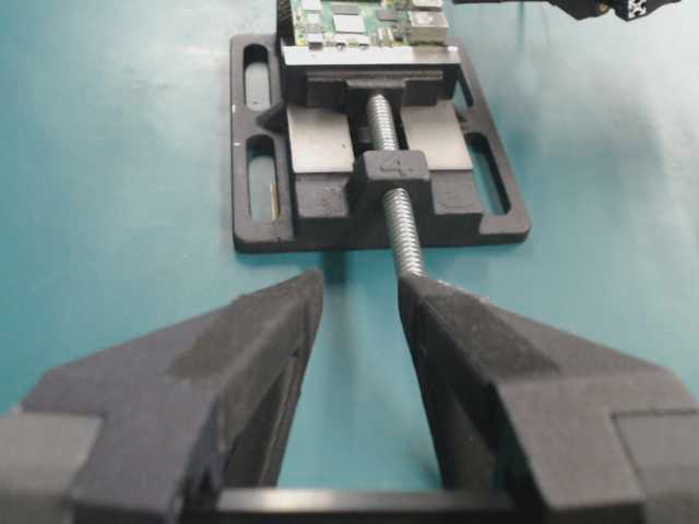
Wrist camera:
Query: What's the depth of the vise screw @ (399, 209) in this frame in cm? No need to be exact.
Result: 34
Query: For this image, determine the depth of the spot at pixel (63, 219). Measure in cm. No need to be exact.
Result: 38
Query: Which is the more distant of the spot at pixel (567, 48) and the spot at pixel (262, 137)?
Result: spot at pixel (567, 48)
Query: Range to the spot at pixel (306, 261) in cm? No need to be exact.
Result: 37
